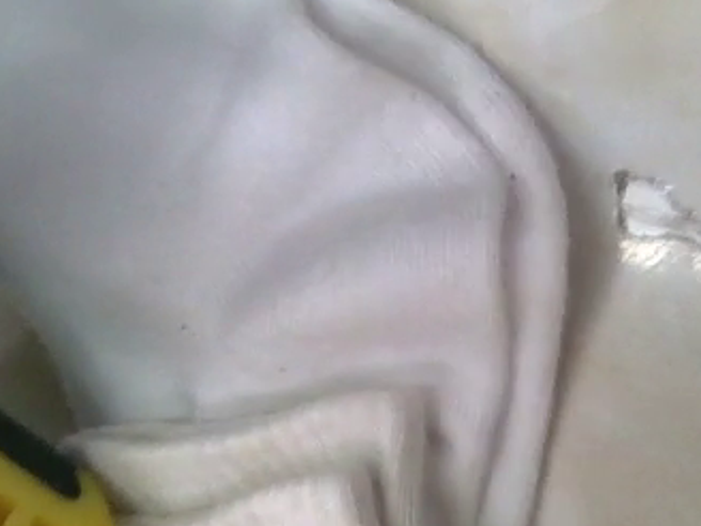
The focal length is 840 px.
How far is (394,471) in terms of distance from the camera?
0.11 m

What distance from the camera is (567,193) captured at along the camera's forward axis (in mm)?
106

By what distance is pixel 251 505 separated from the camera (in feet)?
0.37

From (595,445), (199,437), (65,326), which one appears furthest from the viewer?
(65,326)

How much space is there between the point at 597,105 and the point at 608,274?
0.02 metres

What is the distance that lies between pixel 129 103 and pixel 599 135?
0.08m

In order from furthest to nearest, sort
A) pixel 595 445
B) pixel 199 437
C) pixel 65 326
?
pixel 65 326 > pixel 199 437 > pixel 595 445

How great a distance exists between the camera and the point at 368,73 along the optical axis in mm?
118

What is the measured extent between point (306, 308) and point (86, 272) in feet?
0.15

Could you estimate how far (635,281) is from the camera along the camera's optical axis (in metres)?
0.10

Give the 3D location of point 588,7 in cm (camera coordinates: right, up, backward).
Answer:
(3.0, 3.2, -10.6)

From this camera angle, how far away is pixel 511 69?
0.11 metres

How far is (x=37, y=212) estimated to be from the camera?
152 mm

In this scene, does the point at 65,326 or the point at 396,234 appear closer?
the point at 396,234

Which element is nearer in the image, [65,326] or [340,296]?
[340,296]

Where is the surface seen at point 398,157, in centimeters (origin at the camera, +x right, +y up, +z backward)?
(0.7, 1.4, -11.4)

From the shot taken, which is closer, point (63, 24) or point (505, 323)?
point (505, 323)

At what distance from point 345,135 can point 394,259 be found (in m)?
0.02

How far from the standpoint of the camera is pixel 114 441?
5.31 inches

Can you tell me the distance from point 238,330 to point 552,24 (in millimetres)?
61

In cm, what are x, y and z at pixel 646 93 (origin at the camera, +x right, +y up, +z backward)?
(3.6, 2.1, -10.1)

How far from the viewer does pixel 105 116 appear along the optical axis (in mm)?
146

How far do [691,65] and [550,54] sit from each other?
0.061 feet
